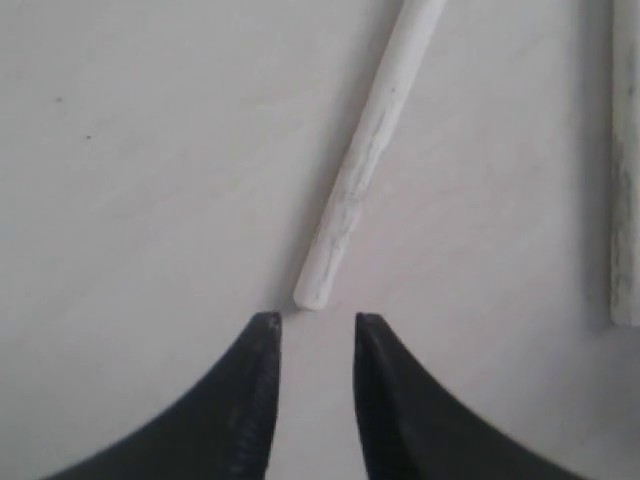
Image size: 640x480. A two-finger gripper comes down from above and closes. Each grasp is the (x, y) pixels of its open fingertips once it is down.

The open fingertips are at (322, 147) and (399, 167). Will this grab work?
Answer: Yes

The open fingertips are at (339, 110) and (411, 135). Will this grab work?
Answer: Yes

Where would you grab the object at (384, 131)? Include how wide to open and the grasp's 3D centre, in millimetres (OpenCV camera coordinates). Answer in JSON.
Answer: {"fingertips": [[315, 173], [384, 199]], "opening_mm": 30, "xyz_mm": [13, -12, 197]}

